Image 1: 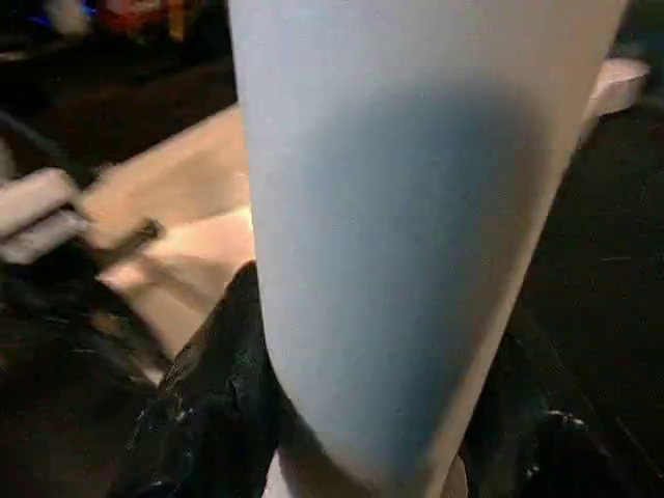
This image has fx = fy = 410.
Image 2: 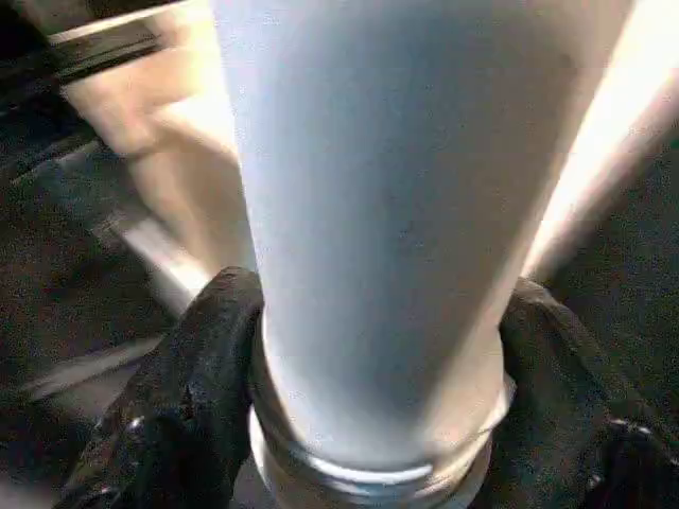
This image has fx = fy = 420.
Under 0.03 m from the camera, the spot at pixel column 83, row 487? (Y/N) N
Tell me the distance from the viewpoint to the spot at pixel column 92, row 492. 0.055 m
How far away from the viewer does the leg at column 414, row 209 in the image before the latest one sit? 0.048 m
